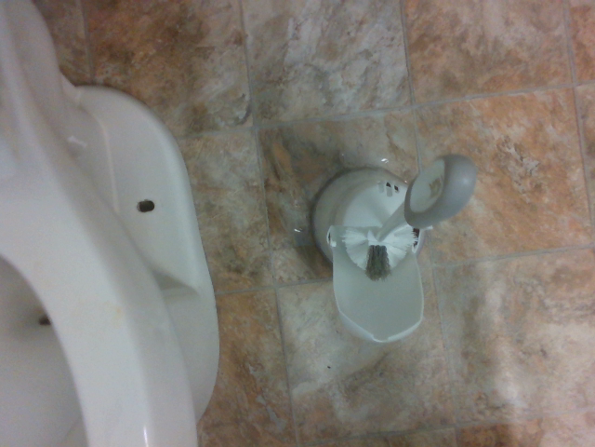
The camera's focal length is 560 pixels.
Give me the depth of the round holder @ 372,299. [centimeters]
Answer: 55.1 cm.
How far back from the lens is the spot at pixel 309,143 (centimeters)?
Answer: 68.3 cm.
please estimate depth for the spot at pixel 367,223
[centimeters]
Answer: 51.1 cm.
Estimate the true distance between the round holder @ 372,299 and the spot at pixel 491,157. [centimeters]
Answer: 25.1 cm.
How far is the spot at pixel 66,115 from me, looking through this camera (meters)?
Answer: 0.602 m.
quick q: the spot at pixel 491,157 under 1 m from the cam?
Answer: Yes.
